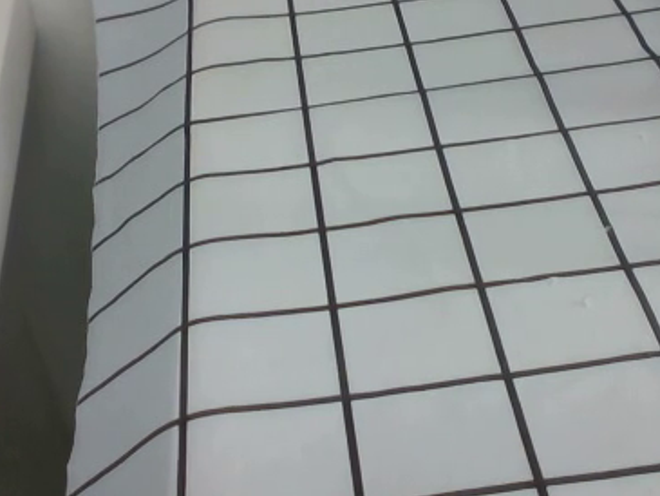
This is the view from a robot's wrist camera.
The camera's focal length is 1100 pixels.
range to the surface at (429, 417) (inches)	12.7
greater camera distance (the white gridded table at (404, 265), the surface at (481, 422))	white gridded table at (404, 265)
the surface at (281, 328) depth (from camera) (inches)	14.1
